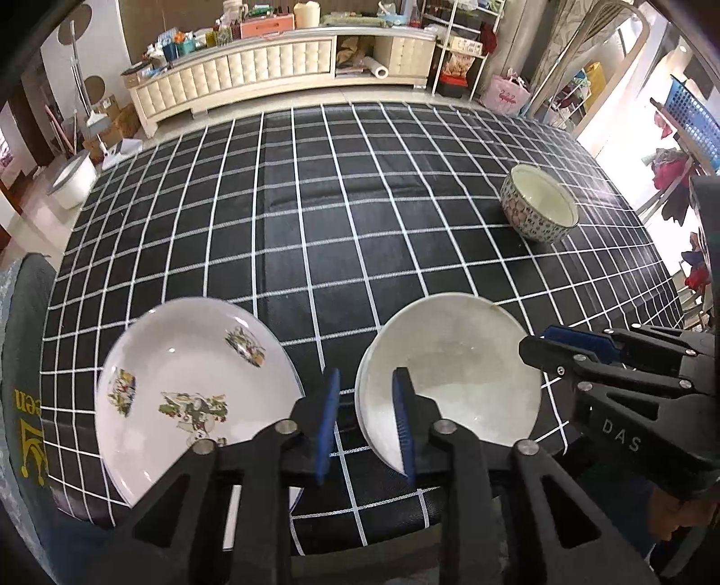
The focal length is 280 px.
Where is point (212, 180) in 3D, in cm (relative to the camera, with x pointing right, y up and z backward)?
(-18.3, 14.7, -27.4)

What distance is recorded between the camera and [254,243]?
0.786ft

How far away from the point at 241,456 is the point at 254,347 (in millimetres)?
110

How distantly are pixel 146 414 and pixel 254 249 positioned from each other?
17.2 cm

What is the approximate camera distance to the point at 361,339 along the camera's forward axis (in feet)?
0.694

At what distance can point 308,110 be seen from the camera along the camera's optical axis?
353mm

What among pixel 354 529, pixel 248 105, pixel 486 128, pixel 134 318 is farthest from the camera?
pixel 248 105

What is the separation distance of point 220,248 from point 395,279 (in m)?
0.167

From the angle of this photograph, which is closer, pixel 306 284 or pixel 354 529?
pixel 354 529

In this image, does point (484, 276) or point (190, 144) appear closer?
point (484, 276)

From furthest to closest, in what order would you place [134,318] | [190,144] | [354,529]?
[190,144]
[134,318]
[354,529]

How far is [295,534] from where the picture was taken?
0.141 metres

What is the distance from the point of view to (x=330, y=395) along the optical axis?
9.4cm

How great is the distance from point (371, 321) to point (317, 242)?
0.293ft

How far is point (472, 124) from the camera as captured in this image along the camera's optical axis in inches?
15.09

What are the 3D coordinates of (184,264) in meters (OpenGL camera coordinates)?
(-0.174, 0.035, -0.225)

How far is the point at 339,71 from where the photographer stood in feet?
3.617

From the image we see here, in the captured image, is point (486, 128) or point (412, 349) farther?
point (486, 128)

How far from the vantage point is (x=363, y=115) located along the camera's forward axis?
35.5cm

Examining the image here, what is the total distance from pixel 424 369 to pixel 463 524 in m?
0.110

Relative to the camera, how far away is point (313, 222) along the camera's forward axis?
0.255 metres

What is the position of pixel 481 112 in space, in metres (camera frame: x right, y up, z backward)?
(0.234, 0.376, -0.417)

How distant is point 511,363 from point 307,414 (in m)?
0.115
